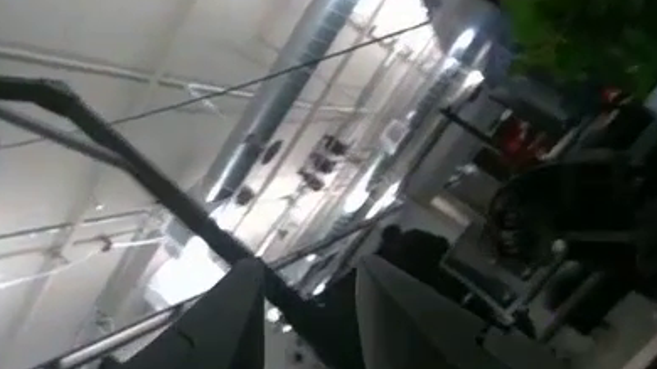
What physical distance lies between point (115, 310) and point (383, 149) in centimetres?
276.2

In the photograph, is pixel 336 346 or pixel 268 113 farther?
pixel 268 113

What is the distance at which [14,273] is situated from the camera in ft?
10.006

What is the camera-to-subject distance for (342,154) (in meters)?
5.130

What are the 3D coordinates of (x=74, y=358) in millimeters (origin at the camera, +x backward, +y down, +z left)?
(-3185, 1067, 1555)

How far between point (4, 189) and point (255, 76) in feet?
6.215

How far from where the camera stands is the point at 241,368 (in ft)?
0.224

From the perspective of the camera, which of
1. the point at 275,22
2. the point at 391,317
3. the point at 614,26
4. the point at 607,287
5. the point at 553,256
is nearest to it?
the point at 391,317

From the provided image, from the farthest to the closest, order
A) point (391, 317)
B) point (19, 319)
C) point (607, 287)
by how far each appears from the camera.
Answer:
point (19, 319)
point (607, 287)
point (391, 317)

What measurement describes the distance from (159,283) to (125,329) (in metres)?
0.503

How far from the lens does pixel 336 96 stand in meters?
4.939

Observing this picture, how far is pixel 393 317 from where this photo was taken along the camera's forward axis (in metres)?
0.085

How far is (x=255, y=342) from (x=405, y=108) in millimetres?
5296

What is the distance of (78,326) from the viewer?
3.857 meters

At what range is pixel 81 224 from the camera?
3.343 metres

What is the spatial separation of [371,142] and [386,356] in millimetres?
5154

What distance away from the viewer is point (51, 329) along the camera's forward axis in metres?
3.610

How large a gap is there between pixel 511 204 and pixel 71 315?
3842 mm

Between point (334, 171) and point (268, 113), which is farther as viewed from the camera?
point (334, 171)

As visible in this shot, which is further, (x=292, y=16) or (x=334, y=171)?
(x=334, y=171)

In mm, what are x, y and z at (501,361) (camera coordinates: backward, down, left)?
(-67, 21, -20)

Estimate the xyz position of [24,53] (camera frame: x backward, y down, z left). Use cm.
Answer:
(-228.1, -58.7, 135.2)

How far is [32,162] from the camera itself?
9.038 ft
